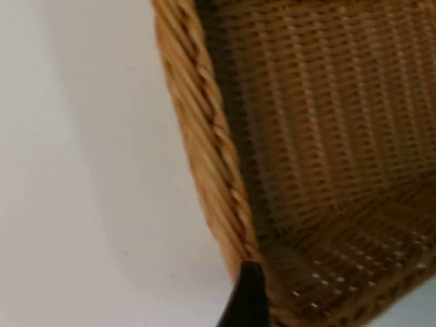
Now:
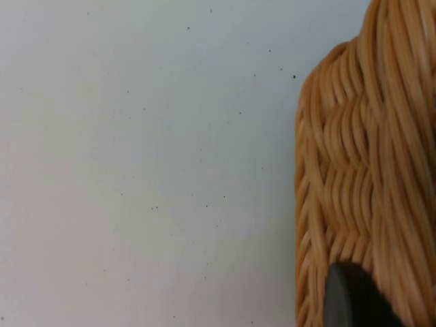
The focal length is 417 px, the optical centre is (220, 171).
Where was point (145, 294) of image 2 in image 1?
[139, 158]
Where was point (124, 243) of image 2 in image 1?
[110, 107]
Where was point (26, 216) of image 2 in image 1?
[1, 79]
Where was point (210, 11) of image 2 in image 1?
out of view
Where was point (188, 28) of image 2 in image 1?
out of view
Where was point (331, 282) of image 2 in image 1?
on the gripper
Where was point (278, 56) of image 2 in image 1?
out of view
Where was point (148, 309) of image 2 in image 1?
[144, 173]
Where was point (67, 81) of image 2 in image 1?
out of view
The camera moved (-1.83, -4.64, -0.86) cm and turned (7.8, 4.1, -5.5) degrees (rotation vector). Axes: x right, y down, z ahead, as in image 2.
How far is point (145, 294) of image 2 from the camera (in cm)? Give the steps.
Same point in image 1: (139, 158)
Lens distortion: small
Without the rotation = (139, 158) rotated by (-7.8, -4.1, 5.5) degrees = (106, 206)
Disparity in y = 206 - 294 = -88 px
Pixels from centre = 206 - 171 = 35 px
Depth = (focal length · move down - pixels from centre · move ahead) / disparity = (417 · (-4.64) - 35 · (-0.86)) / (-88) = (-1934.88 - (-30.1)) / (-88) = -1904.78 / (-88) = 21.6 cm
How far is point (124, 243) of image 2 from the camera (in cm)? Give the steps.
Same point in image 1: (110, 107)
Lens distortion: small
Without the rotation = (110, 107) rotated by (-7.8, -4.1, 5.5) degrees = (83, 152)
Disparity in y = 152 - 243 = -91 px
Pixels from centre = 152 - 171 = -19 px
Depth = (focal length · move down - pixels from centre · move ahead) / disparity = (417 · (-4.64) - (-19) · (-0.86)) / (-91) = (-1934.88 - 16.34) / (-91) = -1951.22 / (-91) = 21.4 cm
